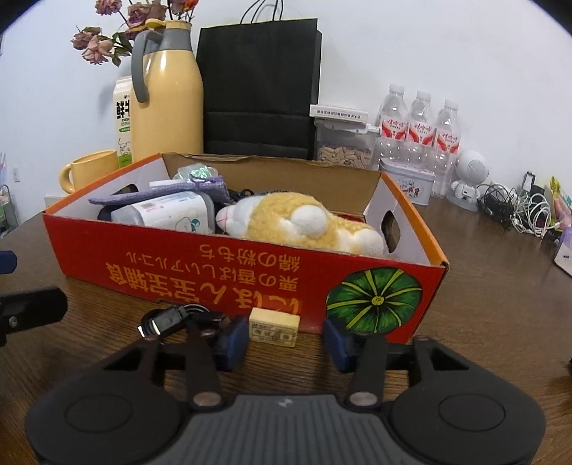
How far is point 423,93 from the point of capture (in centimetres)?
42.2

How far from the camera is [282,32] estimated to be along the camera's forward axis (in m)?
0.356

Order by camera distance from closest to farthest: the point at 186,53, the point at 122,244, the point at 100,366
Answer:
the point at 100,366, the point at 122,244, the point at 186,53

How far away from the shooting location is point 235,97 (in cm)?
44.6

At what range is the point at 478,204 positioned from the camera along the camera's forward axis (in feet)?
1.630

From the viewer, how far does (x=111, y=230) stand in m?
0.152

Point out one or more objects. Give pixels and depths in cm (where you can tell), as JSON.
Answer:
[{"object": "brown wood-grain worktop", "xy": [482, 286], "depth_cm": 24.2}, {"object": "red cardboard box", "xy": [215, 265], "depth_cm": 15.4}, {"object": "small cream rectangular block", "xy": [274, 327], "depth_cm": 15.9}, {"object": "coiled black cable", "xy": [172, 317]}]

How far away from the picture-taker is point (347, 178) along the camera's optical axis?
1.088 feet

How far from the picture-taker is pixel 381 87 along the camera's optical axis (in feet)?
1.526

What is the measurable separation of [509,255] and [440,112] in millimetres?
342

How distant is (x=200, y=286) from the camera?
0.167m

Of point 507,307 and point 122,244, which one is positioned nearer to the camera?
point 122,244

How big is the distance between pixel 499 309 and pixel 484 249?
0.500 feet

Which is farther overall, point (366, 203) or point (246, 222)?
point (366, 203)

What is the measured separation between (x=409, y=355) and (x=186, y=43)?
51.7 centimetres

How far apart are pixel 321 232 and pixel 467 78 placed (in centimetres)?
60.2

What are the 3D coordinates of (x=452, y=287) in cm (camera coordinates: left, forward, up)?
(-17.3, 23.8, -3.0)

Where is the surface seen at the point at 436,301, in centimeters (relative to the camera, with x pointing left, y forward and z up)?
(-13.9, 21.7, -4.0)
